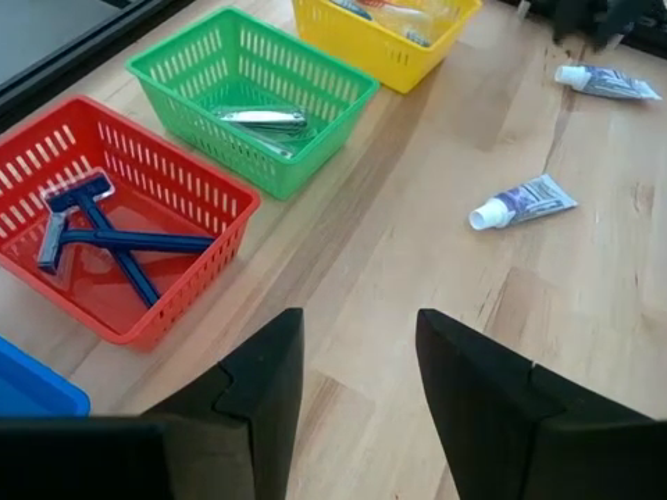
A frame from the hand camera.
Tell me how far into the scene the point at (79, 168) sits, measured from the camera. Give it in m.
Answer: 0.306 m
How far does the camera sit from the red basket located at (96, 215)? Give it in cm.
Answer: 28.3 cm
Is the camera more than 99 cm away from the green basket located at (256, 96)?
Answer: nope
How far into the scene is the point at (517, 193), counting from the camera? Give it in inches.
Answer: 13.6 in
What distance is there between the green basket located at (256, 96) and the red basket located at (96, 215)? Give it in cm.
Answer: 17.9 cm
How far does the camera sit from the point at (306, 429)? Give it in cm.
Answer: 24.7 cm
